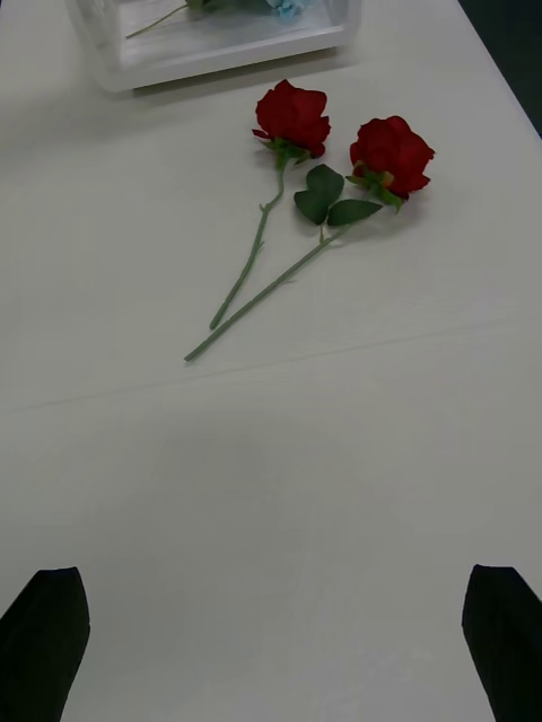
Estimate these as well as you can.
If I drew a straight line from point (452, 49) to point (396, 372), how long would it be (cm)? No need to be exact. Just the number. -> 49
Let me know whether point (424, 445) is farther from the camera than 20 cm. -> Yes
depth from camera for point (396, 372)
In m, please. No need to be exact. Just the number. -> 0.41
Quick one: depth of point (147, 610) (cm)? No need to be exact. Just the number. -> 35
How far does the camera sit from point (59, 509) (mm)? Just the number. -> 395
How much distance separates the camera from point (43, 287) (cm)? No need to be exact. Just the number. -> 51
